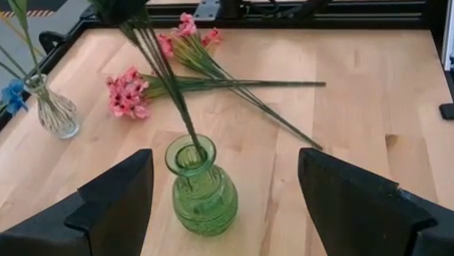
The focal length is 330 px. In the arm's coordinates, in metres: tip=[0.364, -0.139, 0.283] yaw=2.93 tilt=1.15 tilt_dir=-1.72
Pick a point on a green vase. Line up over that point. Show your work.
Green vase: pixel (205, 194)
Spot straight below the gripper: below the picture
Error right in the picture ≈ -0.025 m
Error up in the picture ≈ 0.116 m
Picture right, in the arm's axes = (cos(yaw), sin(yaw)) = (cos(2.93), sin(2.93)) = (-0.978, 0.210)
Picture up, in the arm's axes = (-sin(yaw), cos(yaw)) = (-0.210, -0.978)
Move = error right × picture right + error up × picture up = -0.025 × (-0.978, 0.210) + 0.116 × (-0.210, -0.978) = (0.000, -0.119) m
New position = tip + move = (0.364, -0.139) + (0.000, -0.119) = (0.364, -0.258) m
Distance to move = √(0.000² + (-0.119)²) = 0.119 m
Already lined up (within 0.02 m)? 0.119 ≥ 0.02, so no
